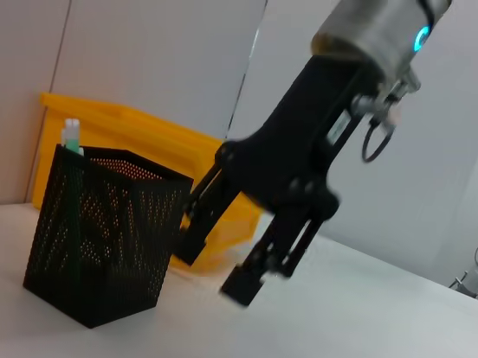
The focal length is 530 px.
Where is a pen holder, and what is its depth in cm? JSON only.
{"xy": [113, 211], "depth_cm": 35.0}
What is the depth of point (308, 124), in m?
0.304
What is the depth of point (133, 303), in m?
0.398
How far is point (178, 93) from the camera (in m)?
0.764
